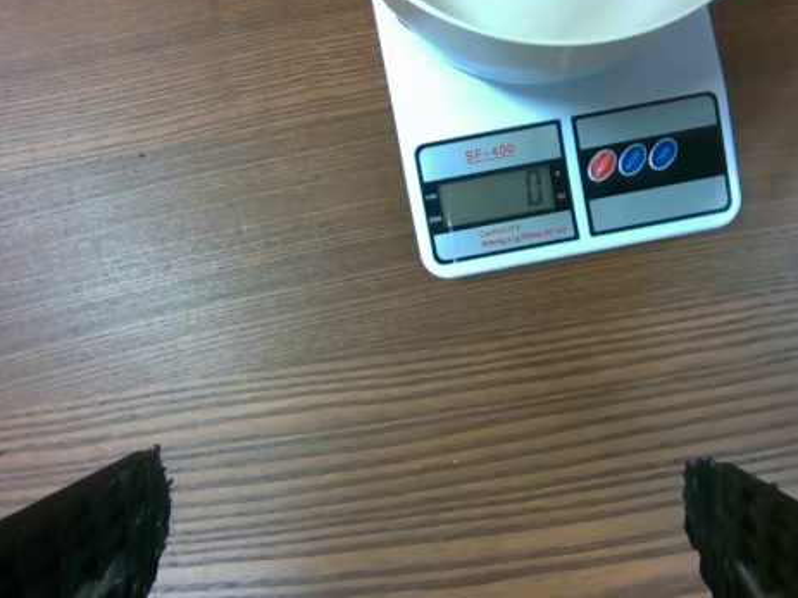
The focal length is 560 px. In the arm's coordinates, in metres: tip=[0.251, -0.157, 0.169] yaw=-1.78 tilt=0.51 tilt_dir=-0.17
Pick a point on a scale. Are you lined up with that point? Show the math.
Scale: pixel (583, 166)
Where the gripper would land: (445, 379)
Offset right in the picture ≈ 0.062 m
Offset up in the picture ≈ 0.100 m
Picture right, in the arm's axes = (cos(yaw), sin(yaw)) = (cos(-1.78), sin(-1.78)) = (-0.208, -0.978)
Picture up, in the arm's axes = (-sin(yaw), cos(yaw)) = (0.978, -0.208)
Move = offset right × picture right + offset up × picture up = 0.062 × (-0.208, -0.978) + 0.100 × (0.978, -0.208) = (0.085, -0.081) m
Goal = tip + move = (0.251, -0.157) + (0.085, -0.081) = (0.336, -0.238) m
Distance to move = √(0.085² + (-0.081)²) = 0.117 m
Lined up (within 0.02 m)? 0.117 ≥ 0.02, so no
